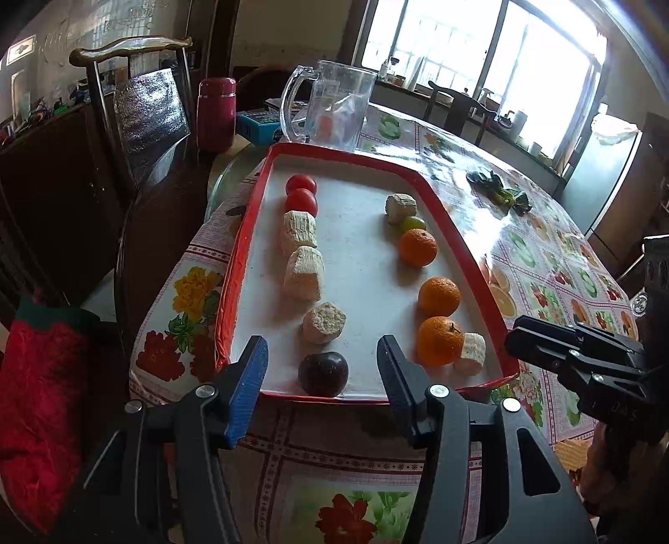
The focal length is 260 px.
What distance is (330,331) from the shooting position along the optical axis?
152 millimetres

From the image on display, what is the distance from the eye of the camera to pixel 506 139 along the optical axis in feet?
4.029

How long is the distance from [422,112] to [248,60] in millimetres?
1224

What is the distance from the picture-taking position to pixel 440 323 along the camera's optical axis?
15.8 centimetres

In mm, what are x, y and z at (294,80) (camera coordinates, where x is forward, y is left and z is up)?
(239, 32, 228)

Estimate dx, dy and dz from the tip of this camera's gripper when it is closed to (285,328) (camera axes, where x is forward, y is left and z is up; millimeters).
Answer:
(34, 24, 0)

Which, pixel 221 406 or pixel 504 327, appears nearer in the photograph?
pixel 221 406

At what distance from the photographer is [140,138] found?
0.431 metres

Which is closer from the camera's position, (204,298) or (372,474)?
(372,474)

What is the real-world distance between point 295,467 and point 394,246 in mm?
208

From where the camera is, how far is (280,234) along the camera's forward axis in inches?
8.82

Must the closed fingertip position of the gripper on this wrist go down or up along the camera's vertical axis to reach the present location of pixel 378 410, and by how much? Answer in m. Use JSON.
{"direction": "down", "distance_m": 0.049}

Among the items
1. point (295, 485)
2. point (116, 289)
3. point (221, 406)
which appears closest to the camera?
point (221, 406)

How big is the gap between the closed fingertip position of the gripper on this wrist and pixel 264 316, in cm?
5.3

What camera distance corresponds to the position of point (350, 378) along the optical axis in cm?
15.1

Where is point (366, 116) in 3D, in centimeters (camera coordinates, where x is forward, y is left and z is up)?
(45.7, -9.3, 32.7)

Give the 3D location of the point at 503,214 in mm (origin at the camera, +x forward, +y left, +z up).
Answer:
(393, -346, 115)

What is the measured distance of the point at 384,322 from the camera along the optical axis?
18.5 centimetres

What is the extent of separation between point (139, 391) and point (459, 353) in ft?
0.720

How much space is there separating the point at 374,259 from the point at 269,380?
13.9 cm

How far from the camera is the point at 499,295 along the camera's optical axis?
0.778 ft

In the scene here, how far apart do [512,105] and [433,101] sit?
2.257 feet

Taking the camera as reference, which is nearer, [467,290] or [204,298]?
[204,298]

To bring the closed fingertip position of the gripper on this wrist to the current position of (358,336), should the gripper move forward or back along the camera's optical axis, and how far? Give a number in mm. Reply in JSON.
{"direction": "forward", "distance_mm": 42}

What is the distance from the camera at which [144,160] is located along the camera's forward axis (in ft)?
1.537

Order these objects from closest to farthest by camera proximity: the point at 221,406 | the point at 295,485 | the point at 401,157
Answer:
the point at 221,406
the point at 295,485
the point at 401,157
